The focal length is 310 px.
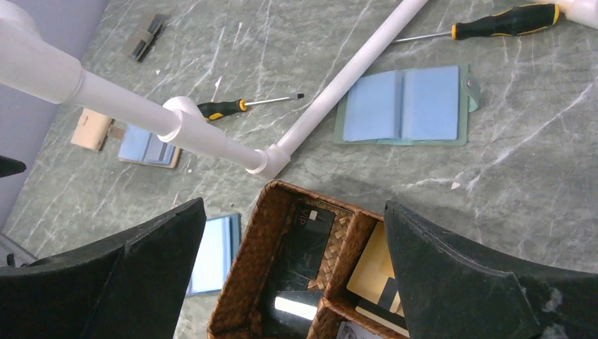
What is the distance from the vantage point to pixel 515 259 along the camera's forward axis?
0.08 metres

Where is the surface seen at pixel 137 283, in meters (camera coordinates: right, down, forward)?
(-0.049, 0.034, 0.090)

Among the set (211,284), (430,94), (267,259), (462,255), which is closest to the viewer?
(462,255)

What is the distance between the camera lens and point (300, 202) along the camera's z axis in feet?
1.33

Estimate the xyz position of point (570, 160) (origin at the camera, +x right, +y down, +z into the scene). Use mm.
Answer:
(265, -7, 301)

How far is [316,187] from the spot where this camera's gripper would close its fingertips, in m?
0.26

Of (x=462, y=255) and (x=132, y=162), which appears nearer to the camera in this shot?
(x=462, y=255)

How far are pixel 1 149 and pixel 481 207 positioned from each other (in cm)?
95.9

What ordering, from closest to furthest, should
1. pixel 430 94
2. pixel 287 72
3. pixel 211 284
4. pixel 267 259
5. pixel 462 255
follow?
pixel 462 255
pixel 430 94
pixel 267 259
pixel 211 284
pixel 287 72

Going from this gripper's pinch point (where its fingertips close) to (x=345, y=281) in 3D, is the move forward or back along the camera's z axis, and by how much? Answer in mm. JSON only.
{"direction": "forward", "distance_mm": 171}

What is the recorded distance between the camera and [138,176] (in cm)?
56.0

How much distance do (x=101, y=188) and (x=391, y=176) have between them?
1.819 ft

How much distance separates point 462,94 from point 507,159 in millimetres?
89

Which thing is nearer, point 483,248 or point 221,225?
point 483,248

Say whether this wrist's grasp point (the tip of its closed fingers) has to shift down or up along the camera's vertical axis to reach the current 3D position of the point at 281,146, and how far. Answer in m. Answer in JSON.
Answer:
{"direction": "up", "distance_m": 0.047}

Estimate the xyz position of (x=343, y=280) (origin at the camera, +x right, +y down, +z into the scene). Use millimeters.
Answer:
(40, 116, 315)

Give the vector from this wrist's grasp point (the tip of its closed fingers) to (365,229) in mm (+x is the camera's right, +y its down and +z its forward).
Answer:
(70, 46, 171)

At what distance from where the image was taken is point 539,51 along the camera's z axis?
13.42 inches

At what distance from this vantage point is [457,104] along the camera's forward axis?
35.3cm

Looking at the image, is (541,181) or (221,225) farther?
(221,225)

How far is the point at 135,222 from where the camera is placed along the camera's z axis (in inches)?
20.92

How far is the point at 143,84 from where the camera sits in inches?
25.05

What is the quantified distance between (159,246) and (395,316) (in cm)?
26.0

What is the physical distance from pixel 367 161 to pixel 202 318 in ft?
1.02

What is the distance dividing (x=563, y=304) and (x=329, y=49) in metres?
0.46

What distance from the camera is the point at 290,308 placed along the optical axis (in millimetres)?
370

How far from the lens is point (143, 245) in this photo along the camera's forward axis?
0.305ft
